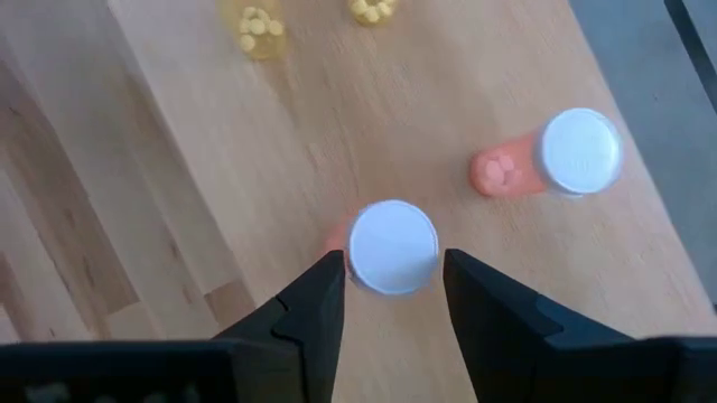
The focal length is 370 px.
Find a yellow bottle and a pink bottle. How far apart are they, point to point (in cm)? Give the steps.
Yellow bottle: pixel (252, 17), depth ≈ 16.1 cm
Pink bottle: pixel (564, 158), depth ≈ 10.8 cm
Offset in the image plane ≈ 13.0 cm
Depth offset = 16.1 - 10.8 = 5.3 cm
Straight-line distance = √(offset in the image plane² + depth offset²) = √(13.0² + 5.3²) = 14.0 cm
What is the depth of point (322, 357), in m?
0.073
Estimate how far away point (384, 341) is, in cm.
16.3
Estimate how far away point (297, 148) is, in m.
0.161
